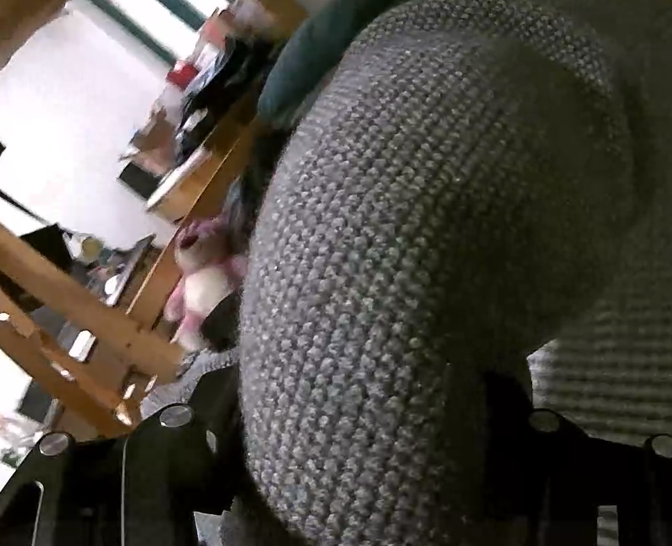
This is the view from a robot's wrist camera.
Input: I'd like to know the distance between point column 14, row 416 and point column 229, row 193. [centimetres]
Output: about 169.6 centimetres
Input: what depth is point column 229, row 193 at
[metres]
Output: about 1.108 metres
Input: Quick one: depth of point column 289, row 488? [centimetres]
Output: about 7.3 centimetres
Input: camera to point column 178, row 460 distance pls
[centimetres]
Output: about 7.3 centimetres
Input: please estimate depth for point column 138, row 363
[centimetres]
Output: about 102.6 centimetres
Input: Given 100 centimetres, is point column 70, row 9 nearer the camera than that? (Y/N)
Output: N
